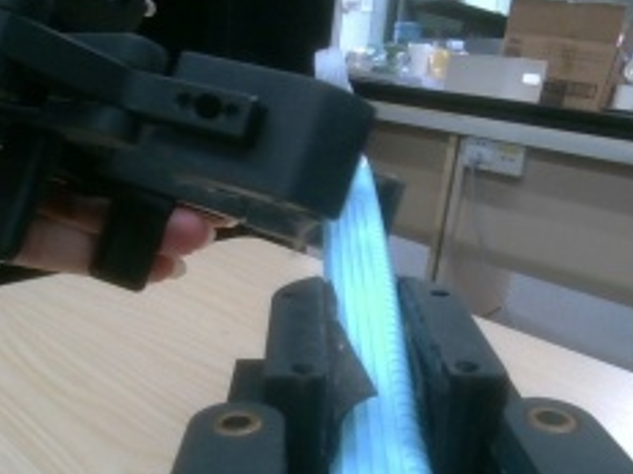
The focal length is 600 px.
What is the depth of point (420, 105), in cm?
117.5
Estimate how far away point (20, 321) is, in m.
0.444
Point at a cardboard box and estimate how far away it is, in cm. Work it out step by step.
Position in the image: (582, 34)
Edges: (504, 48), (624, 58)
Apparent size = √((624 - 504)² + (58 - 48)²) = 120 px
Actual size ≈ 34.0 cm
Depth = focal length · actual size / apparent size = 600 · 34.0 / 120 = 170.0 cm
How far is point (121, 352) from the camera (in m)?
0.418
